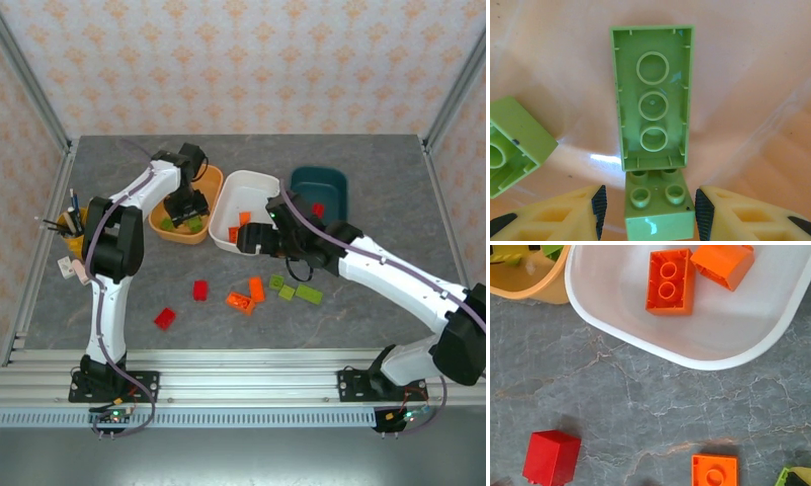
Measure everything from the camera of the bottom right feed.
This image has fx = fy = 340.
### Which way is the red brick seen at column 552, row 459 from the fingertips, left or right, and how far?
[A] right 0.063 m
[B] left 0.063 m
[B] left 0.063 m

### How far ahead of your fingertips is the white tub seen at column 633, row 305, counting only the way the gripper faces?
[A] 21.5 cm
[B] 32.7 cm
[A] 21.5 cm

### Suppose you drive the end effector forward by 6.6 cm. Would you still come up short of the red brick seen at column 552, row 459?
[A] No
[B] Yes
[B] Yes

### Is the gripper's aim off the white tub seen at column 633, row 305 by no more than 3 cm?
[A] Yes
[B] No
[A] Yes

